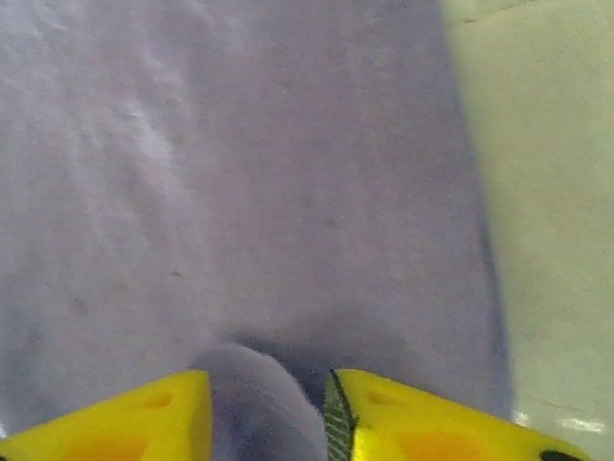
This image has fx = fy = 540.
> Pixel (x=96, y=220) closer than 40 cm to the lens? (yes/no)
Yes.
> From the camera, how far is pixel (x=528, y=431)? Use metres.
0.073 m.
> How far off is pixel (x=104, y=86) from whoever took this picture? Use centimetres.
14.4 cm.
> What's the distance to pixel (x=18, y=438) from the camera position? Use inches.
2.7 in.
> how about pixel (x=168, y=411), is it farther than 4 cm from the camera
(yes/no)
Yes.
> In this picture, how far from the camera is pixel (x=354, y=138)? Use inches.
5.0 in.
